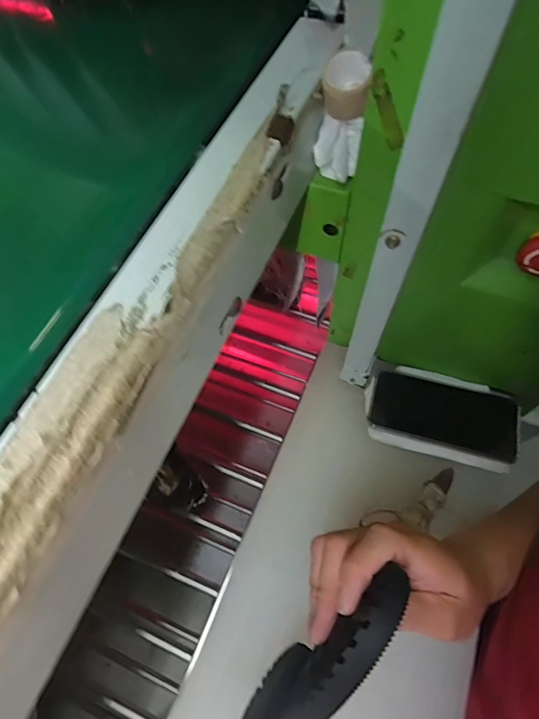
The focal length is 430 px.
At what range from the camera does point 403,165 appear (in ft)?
1.303

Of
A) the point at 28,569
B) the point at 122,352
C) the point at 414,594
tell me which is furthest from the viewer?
the point at 414,594

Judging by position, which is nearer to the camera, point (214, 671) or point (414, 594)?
point (414, 594)

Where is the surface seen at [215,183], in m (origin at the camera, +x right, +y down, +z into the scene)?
(-0.031, -0.101, 0.248)

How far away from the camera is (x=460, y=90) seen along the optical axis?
26.2 centimetres

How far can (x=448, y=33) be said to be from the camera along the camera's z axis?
0.655 feet

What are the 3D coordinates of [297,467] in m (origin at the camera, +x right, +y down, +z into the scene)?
(0.034, 0.130, 0.518)

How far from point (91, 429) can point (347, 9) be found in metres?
0.312

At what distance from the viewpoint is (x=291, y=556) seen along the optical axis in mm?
515

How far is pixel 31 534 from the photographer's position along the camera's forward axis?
0.534 feet

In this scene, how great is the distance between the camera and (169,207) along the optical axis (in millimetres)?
245

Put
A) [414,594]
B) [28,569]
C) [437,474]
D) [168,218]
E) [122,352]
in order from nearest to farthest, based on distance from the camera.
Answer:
[28,569], [122,352], [168,218], [414,594], [437,474]

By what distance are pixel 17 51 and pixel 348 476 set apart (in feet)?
1.785

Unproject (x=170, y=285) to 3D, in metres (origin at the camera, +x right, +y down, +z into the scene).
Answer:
(-0.049, -0.037, 0.213)

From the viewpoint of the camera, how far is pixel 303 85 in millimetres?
278

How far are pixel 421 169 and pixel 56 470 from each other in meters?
0.382

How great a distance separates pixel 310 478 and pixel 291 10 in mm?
447

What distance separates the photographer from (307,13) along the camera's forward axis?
321 millimetres

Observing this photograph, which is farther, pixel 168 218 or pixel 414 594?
pixel 414 594

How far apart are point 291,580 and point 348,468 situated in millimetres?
149

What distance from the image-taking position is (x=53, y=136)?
472 millimetres

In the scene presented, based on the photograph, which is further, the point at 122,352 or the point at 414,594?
the point at 414,594

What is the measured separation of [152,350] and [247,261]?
0.227 m
